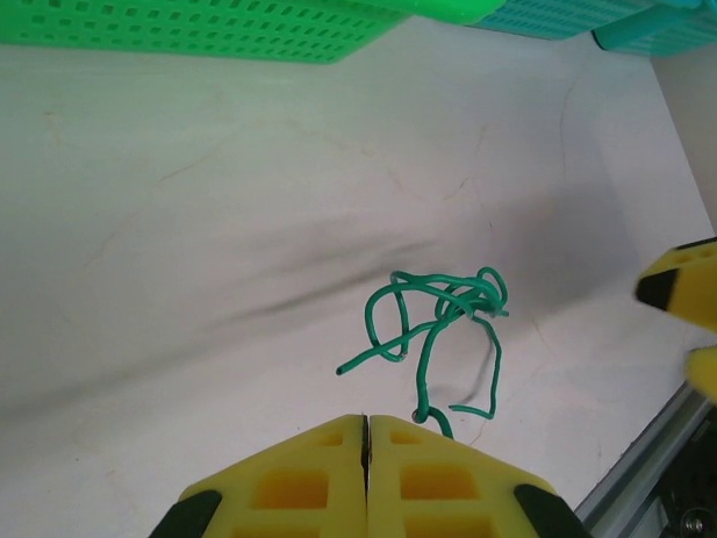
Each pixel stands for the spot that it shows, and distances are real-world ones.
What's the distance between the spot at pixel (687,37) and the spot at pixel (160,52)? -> Around 57 cm, point to point.
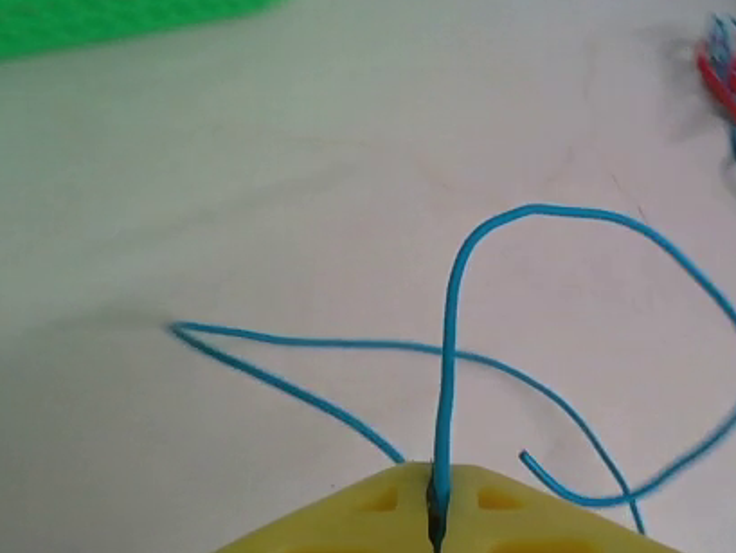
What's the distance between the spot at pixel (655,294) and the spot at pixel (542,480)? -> Around 8 cm, point to point.
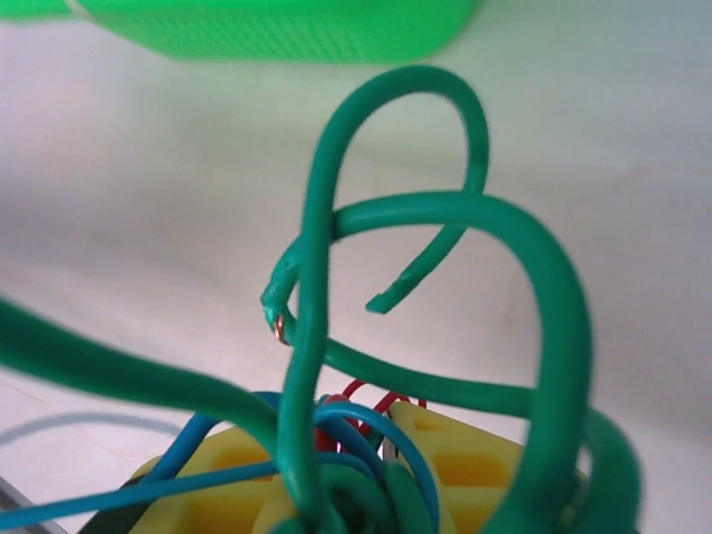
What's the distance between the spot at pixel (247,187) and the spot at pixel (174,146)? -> Around 6 cm, point to point.
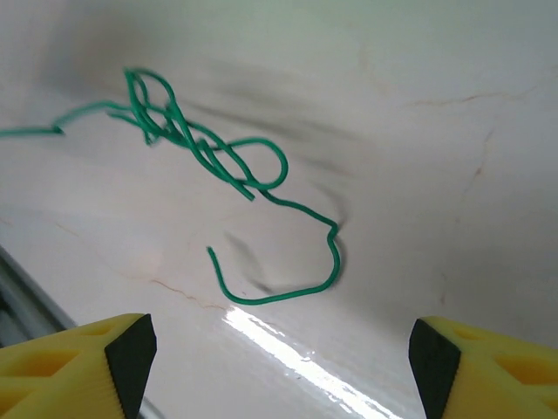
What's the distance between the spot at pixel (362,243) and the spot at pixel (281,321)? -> Around 6 cm, point to point.
